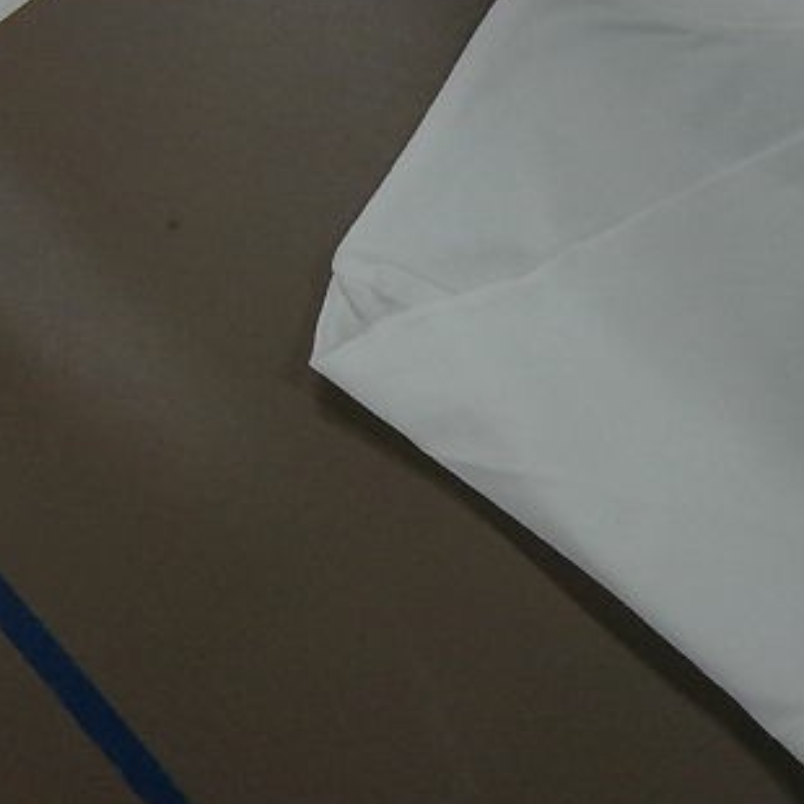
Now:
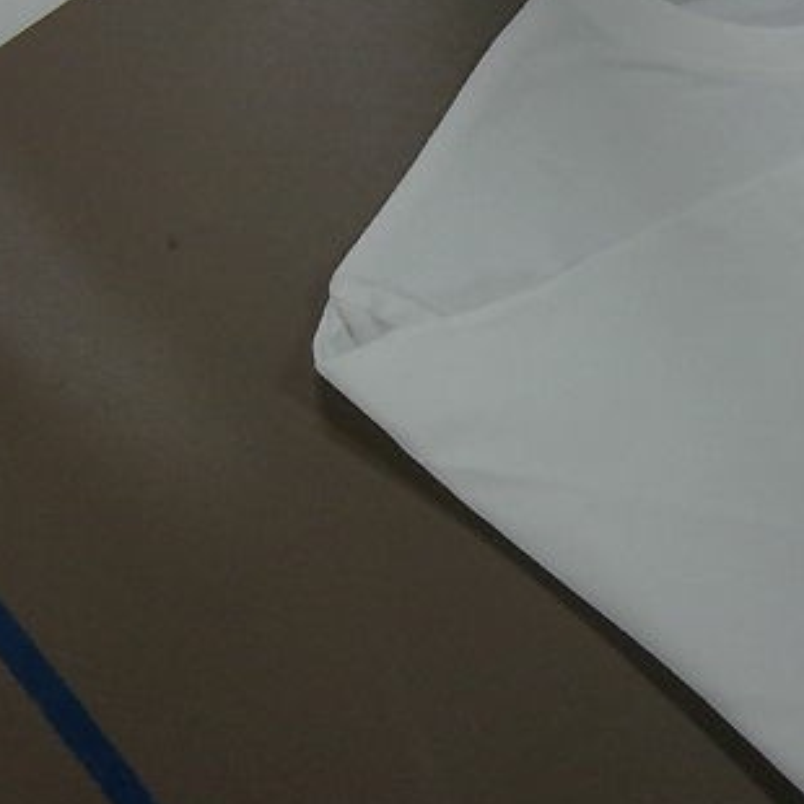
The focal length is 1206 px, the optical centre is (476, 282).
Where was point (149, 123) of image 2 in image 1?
[143, 103]
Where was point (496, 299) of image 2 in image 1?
[502, 271]
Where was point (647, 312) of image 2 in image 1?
[655, 280]
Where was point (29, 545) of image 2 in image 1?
[39, 535]
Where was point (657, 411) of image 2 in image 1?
[668, 380]
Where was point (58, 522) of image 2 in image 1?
[67, 511]
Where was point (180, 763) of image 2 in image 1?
[198, 749]
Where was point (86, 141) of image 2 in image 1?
[81, 123]
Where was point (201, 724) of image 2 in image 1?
[218, 709]
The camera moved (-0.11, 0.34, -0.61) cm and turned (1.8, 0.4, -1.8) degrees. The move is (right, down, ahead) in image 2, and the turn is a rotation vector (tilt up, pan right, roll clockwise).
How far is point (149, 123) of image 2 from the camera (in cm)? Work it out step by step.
Match in image 1: (143, 103)
Lens distortion: small
Without the rotation = (143, 103) rotated by (-1.8, -0.4, 1.8) degrees = (141, 131)
Disparity in x = 141 − 149 = -8 px, too small to triangulate
Depth by eye ≈ 45.7 cm
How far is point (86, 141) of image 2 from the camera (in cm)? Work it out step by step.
Match in image 1: (81, 123)
Lens distortion: small
Without the rotation = (81, 123) rotated by (-1.8, -0.4, 1.8) degrees = (78, 149)
Disparity in x = 78 − 86 = -8 px, too small to triangulate
Depth by eye ≈ 45.3 cm
